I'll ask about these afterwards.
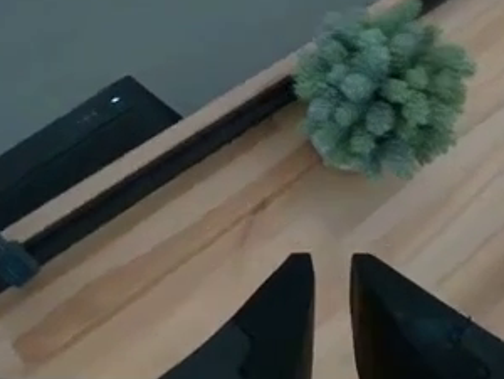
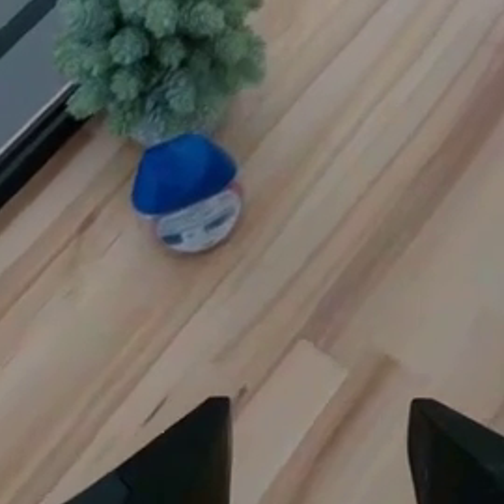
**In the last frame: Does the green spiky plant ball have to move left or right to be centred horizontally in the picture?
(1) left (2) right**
2

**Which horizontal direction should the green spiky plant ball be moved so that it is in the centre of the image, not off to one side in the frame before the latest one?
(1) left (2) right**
1

